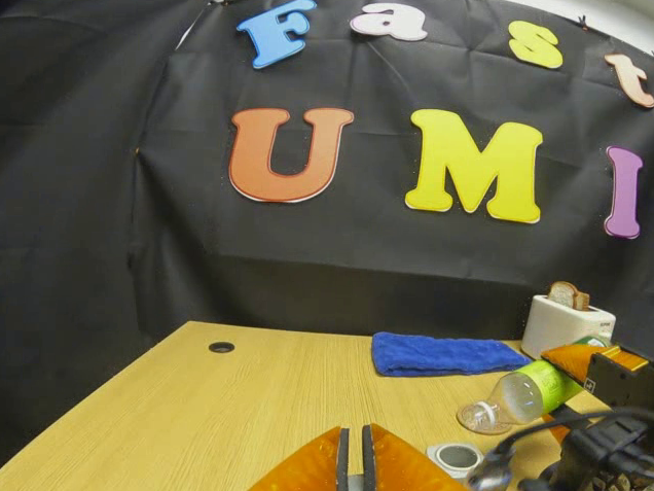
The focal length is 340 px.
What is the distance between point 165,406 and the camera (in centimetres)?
36.4

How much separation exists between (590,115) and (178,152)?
1.125 metres

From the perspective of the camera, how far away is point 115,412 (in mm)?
321

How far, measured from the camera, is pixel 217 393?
1.385 feet

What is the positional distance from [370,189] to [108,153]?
658mm

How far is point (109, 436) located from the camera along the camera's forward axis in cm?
26.5

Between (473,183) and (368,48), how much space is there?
520 millimetres

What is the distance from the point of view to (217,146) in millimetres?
782

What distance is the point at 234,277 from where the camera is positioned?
76.7cm

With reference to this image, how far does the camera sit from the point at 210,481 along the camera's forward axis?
0.754 feet

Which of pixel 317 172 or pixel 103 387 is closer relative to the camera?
pixel 103 387

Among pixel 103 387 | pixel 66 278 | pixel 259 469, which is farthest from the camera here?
pixel 66 278

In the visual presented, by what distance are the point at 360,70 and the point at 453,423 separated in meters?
0.911

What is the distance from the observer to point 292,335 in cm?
72.1

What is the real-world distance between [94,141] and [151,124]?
18.9cm

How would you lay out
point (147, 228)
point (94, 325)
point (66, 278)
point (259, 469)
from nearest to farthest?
1. point (259, 469)
2. point (66, 278)
3. point (94, 325)
4. point (147, 228)

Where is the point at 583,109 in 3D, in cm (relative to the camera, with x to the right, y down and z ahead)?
(69.7, -48.4, 64.6)

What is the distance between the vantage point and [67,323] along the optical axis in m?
0.567

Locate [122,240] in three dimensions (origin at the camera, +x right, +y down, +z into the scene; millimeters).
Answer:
(-523, -37, 732)

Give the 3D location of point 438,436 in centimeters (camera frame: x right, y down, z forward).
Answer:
(14.0, 27.0, 33.2)

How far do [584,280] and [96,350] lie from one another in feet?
4.092

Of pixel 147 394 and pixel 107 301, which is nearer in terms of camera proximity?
pixel 147 394
